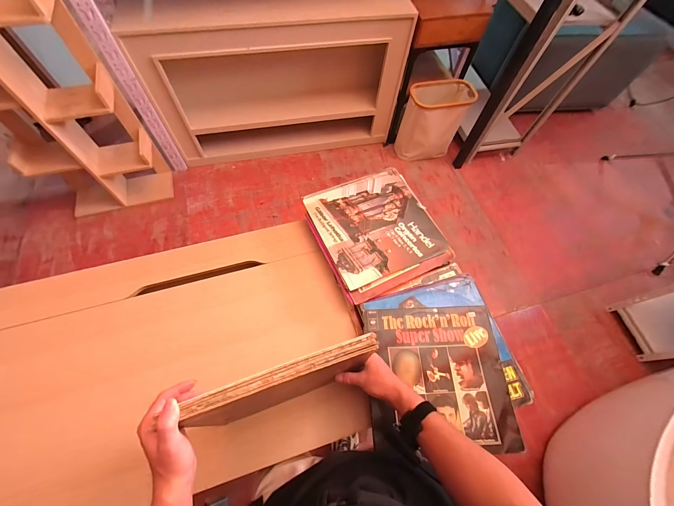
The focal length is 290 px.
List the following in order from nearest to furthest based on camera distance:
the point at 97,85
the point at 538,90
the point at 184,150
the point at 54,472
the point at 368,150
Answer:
the point at 54,472, the point at 97,85, the point at 538,90, the point at 184,150, the point at 368,150

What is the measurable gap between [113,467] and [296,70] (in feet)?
6.292

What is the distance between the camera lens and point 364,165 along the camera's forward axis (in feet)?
6.392

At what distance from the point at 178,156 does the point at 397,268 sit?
66.96 inches

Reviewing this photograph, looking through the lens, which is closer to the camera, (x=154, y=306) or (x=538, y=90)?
(x=154, y=306)

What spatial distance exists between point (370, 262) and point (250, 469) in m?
0.534

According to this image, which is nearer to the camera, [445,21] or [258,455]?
[258,455]

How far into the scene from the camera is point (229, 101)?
174.1cm

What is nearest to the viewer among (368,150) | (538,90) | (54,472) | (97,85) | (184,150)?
(54,472)

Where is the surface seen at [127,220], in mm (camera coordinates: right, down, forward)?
(-1259, -199, 1727)

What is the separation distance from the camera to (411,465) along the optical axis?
48.6 cm

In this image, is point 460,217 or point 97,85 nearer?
point 97,85

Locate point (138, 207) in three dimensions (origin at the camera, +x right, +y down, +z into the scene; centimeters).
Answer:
(-123.0, -28.1, 178.4)

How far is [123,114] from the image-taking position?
1502 mm

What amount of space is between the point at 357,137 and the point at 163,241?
1.399 metres

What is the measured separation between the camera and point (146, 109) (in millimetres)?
1526

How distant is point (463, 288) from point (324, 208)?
1.435 feet

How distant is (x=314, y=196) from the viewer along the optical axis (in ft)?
2.776

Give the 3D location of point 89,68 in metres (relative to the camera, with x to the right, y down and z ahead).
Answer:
(-1.085, -0.809, 1.258)

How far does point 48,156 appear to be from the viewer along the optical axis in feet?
4.816

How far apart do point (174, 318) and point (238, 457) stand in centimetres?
38.2

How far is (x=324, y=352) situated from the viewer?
1.359 ft

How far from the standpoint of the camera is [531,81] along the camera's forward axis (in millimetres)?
1529
